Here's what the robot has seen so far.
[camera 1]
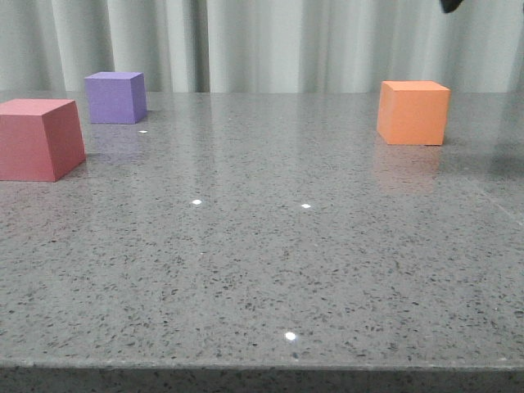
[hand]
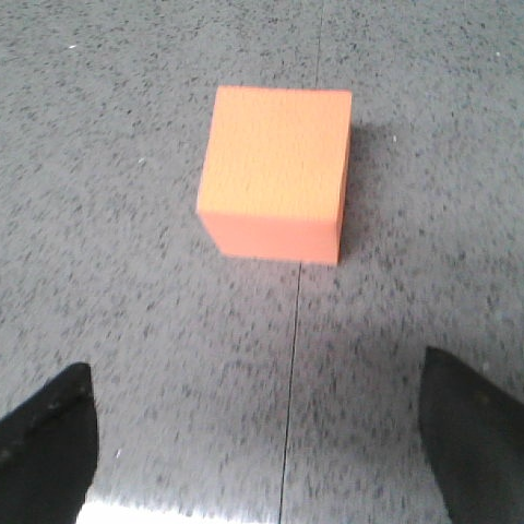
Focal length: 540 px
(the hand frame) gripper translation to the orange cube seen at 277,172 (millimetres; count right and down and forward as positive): (9, -21, 126)
